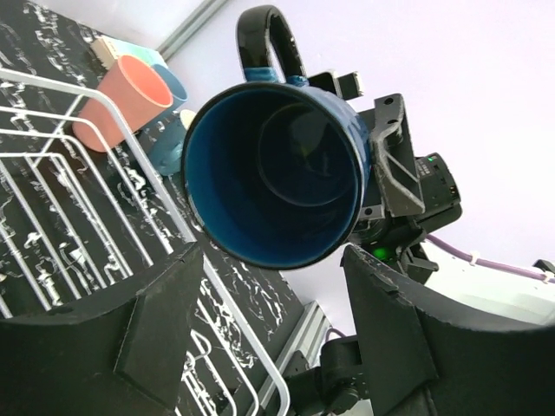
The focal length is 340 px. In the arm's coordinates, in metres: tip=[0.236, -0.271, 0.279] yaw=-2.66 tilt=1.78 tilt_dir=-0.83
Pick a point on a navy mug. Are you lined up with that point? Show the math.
Navy mug: pixel (276, 159)
Going straight down, the gripper lands: below the image
Offset right in the image: about -0.011 m
Offset up in the image: about 0.074 m
Image right, in the arm's axes = (cos(yaw), sin(yaw)) = (cos(-2.66), sin(-2.66)) = (-0.886, -0.463)
Image up, in the arm's axes = (-sin(yaw), cos(yaw)) = (0.463, -0.886)
Move = offset right * image right + offset up * image up = -0.011 * (-0.886, -0.463) + 0.074 * (0.463, -0.886) = (0.044, -0.060) m
Goal = tip + move = (0.236, -0.271) + (0.044, -0.060) = (0.280, -0.331) m
Length of the move = sqrt(0.044^2 + (-0.060)^2) = 0.074 m
Lined up (within 0.02 m)? 0.074 >= 0.02, so no
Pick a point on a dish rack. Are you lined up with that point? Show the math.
Dish rack: pixel (99, 277)
Going straight down, the gripper lands: below the image
Offset right in the image: about 0.001 m
Offset up in the image: about 0.171 m
Image right, in the arm's axes = (cos(yaw), sin(yaw)) = (cos(-2.66), sin(-2.66)) = (-0.886, -0.463)
Image up, in the arm's axes = (-sin(yaw), cos(yaw)) = (0.463, -0.886)
Move = offset right * image right + offset up * image up = 0.001 * (-0.886, -0.463) + 0.171 * (0.463, -0.886) = (0.078, -0.152) m
Goal = tip + move = (0.236, -0.271) + (0.078, -0.152) = (0.314, -0.423) m
Length of the move = sqrt(0.078^2 + (-0.152)^2) = 0.171 m
Lined up (within 0.02 m)? 0.171 >= 0.02, so no
